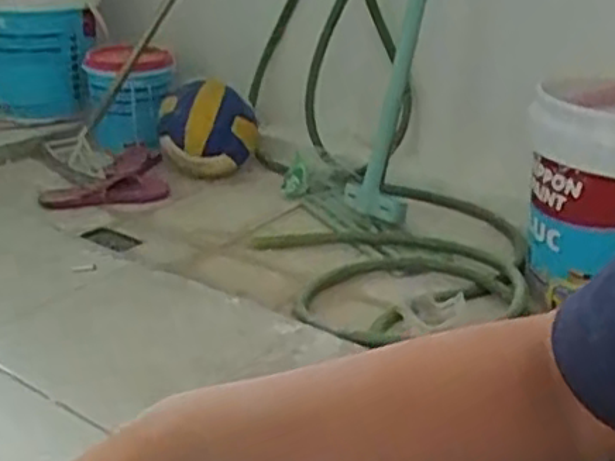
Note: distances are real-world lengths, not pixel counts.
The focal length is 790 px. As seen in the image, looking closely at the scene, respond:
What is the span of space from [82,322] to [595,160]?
65.1 centimetres

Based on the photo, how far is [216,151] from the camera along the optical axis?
147.1 cm

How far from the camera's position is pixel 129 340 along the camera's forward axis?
93.3 centimetres

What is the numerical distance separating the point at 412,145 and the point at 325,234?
285 mm

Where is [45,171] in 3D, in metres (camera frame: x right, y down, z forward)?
(-0.521, -0.118, 1.570)

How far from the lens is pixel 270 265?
4.017 feet

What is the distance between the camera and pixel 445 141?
1516 millimetres

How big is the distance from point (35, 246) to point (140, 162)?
33.7cm

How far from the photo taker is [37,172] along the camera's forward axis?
5.168ft

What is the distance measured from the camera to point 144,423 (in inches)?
15.53

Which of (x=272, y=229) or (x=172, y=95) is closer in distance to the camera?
(x=272, y=229)

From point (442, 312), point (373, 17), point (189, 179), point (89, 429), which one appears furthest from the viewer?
point (189, 179)

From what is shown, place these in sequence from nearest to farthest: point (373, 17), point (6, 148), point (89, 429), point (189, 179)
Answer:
point (89, 429) < point (373, 17) < point (189, 179) < point (6, 148)

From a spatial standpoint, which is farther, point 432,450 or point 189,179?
point 189,179

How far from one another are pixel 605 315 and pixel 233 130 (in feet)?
3.840

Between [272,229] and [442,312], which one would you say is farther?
[272,229]

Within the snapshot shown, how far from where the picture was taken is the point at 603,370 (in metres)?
0.350

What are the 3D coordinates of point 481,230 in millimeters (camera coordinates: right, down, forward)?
(274, 0, 1241)

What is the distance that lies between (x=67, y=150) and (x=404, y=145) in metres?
0.672

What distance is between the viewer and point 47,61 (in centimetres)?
165.4

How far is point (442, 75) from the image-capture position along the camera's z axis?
1398mm

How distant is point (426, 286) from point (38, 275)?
54.3cm

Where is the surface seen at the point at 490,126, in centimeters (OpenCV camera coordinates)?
(36.5, -20.9, 157.5)
